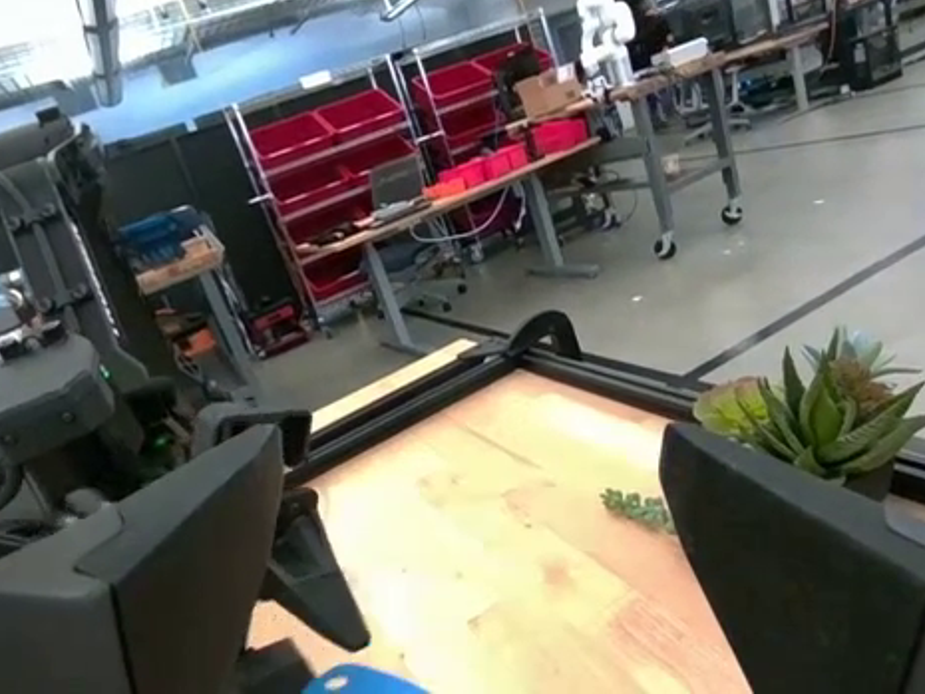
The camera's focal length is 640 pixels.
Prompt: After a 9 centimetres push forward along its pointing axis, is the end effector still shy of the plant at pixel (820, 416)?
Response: Yep.

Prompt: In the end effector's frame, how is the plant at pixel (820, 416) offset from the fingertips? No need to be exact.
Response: Measured from the fingertips in gripper coordinates, the plant at pixel (820, 416) lies 20 centimetres to the right, 9 centimetres down and 19 centimetres forward.

